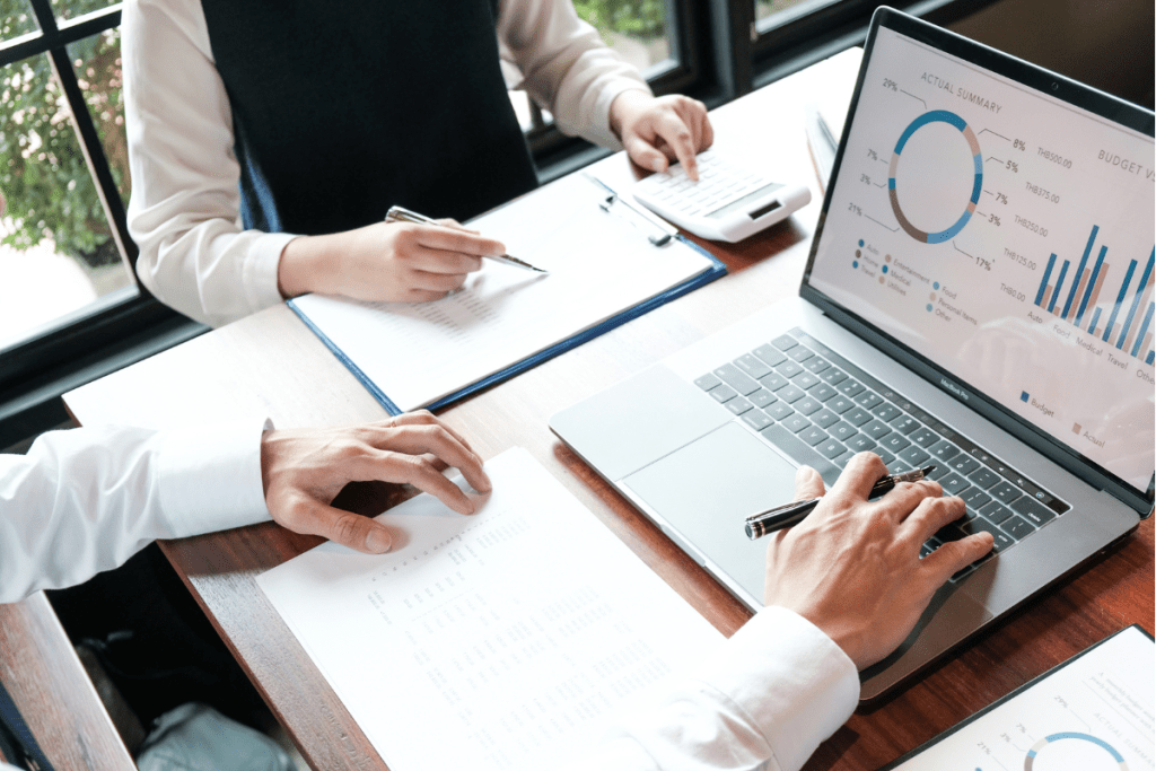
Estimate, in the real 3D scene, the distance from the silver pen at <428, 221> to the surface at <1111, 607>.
about 0.593 meters

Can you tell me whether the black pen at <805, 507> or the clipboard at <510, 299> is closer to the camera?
the black pen

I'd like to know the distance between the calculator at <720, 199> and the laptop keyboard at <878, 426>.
about 0.302 meters

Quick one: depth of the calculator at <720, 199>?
about 1.205 meters

